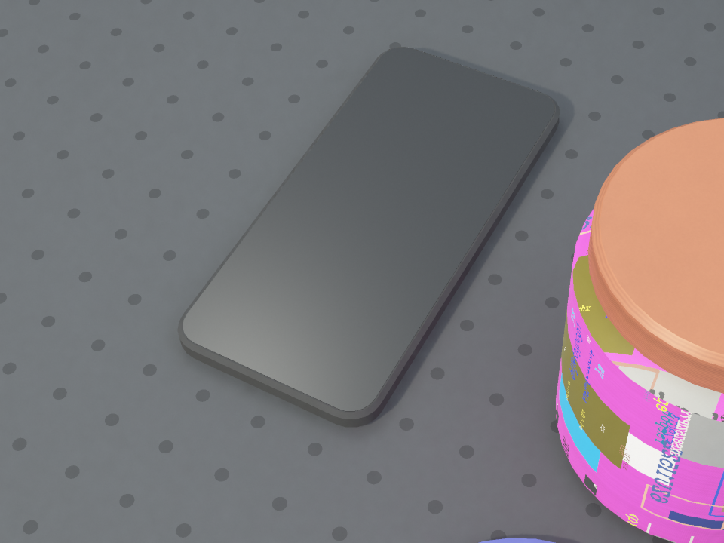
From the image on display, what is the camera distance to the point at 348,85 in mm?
496

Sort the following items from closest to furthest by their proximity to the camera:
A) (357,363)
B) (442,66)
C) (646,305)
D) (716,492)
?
(646,305) < (716,492) < (357,363) < (442,66)

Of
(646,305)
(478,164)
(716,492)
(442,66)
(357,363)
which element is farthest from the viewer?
(442,66)

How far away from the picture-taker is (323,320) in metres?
0.421

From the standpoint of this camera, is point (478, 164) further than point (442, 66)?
No

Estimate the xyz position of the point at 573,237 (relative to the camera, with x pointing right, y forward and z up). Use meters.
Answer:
(0.073, 0.446, 0.012)

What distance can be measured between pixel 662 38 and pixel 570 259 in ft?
0.379

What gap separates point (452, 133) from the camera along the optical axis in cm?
46.7

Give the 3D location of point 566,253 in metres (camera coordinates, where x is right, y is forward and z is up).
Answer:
(0.070, 0.442, 0.006)

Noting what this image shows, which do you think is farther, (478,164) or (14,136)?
(14,136)

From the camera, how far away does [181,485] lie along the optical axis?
398 millimetres

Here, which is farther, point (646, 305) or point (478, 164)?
point (478, 164)

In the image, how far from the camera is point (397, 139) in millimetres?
467

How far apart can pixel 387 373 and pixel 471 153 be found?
0.097 metres

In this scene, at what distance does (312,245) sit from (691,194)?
150 millimetres

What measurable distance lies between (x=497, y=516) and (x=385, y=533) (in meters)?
0.034

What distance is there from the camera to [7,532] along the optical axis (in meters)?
0.392

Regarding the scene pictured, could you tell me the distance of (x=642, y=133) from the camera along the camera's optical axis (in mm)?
473

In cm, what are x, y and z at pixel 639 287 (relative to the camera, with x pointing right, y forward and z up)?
(6.8, 31.5, -0.4)

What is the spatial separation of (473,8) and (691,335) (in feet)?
0.810

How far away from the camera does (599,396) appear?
1.126 ft

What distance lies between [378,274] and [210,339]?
0.197 ft

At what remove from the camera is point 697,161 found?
0.338m
